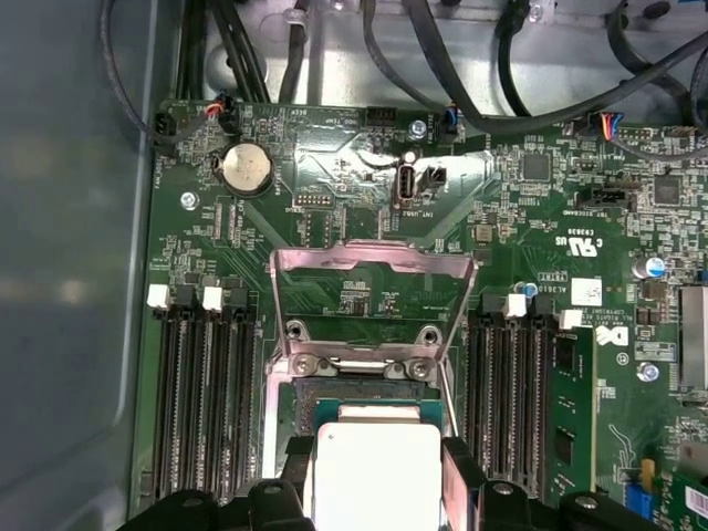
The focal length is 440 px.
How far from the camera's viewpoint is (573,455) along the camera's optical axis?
0.157 meters

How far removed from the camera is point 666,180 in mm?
189

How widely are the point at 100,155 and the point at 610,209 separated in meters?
0.201

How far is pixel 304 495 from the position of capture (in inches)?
4.56

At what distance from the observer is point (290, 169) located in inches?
7.27

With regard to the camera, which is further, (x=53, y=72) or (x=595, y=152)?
(x=595, y=152)

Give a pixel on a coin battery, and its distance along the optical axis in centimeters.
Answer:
(245, 169), 17.8 centimeters

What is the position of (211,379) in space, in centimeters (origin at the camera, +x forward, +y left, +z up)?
(17.6, 5.6, -4.4)

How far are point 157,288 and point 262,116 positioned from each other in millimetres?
83

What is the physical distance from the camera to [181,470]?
173 millimetres

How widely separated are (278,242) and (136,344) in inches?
2.75

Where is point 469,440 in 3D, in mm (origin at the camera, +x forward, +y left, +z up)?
(177, -48, -69)

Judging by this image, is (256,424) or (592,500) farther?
(256,424)

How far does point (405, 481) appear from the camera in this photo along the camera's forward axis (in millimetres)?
146

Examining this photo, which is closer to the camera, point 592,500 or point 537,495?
point 592,500

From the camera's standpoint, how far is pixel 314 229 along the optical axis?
18.3 cm

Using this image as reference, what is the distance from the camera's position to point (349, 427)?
0.148 m

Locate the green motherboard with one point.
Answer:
(531,242)

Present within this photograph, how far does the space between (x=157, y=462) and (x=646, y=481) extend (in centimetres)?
19.4
